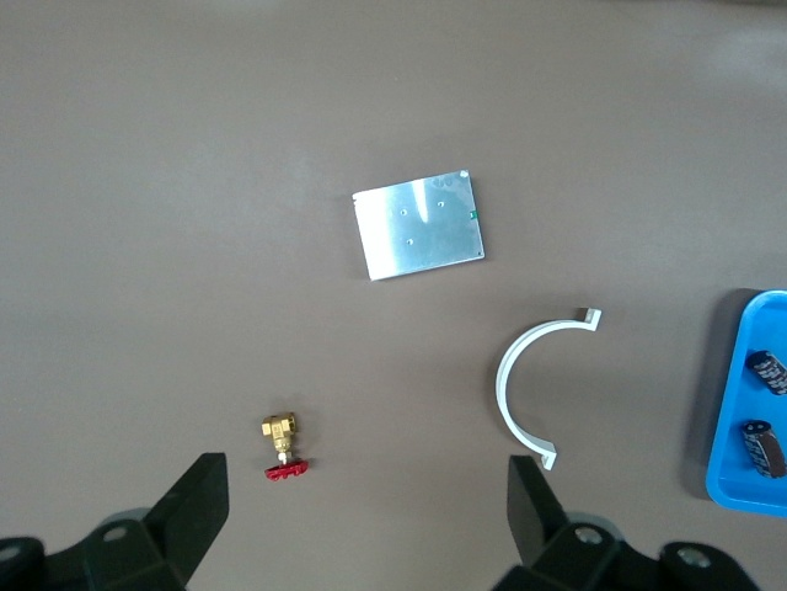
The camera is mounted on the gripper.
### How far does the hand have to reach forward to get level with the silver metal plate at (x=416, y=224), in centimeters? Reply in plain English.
The axial distance from the jaws to the silver metal plate at (x=416, y=224) is 37.4 cm.

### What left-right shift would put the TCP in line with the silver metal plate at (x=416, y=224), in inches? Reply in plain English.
To line the gripper up with the silver metal plate at (x=416, y=224), it needs to move 1.2 in to the right.

